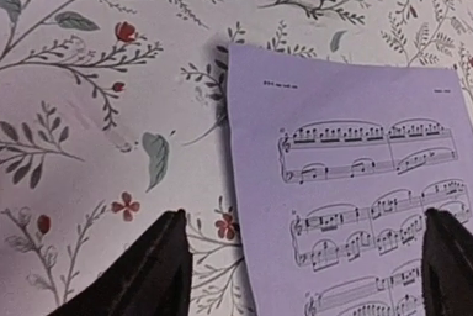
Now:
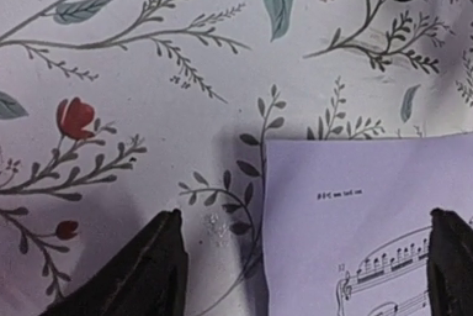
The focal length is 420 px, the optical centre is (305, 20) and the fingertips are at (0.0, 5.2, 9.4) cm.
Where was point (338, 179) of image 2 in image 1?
[279, 76]
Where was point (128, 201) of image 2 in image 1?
[152, 75]
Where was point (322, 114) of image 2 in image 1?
[269, 39]
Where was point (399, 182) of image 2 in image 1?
[328, 87]
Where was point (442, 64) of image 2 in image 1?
[368, 19]
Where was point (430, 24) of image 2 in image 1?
out of view
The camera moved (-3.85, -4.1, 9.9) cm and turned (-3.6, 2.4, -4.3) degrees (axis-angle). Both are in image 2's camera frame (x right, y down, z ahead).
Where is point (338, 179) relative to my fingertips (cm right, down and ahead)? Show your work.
Match in image 1: (279, 76)
Lens distortion: small
With the camera's turn undone = (279, 76) rotated by (3.6, -2.4, 4.3) degrees = (258, 47)
Parallax in y = 47 - 179 = -132 px
Pixels from centre = 47 - 20 = 27 px
Depth = (focal length * move down - pixels from centre * move ahead) / parallax = (420 * (-4.1) - 27 * 9.9) / (-132) = (-1722 - 267.3) / (-132) = -1989.3 / (-132) = 15.1 cm
Right of the camera ≈ 1.3 cm
Down from the camera ≈ 6.0 cm
From the fingertips = (right, down, depth) - fingertips = (1.3, 6.0, 15.1) - (0.0, 5.2, 9.4) = (1.3, 0.8, 5.7) cm
Would the fingertips close on that exact spot? no
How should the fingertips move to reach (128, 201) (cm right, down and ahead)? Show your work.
Match in image 1: (152, 75)
Lens distortion: too large to triangulate
Depth by eye ≈ 10.1 cm
Right of the camera ≈ -4.8 cm
Down from the camera ≈ 5.0 cm
From the fingertips = (right, down, depth) - fingertips = (-4.8, 5.0, 10.1) - (0.0, 5.2, 9.4) = (-4.8, -0.2, 0.7) cm
Would the fingertips close on that exact spot? maybe
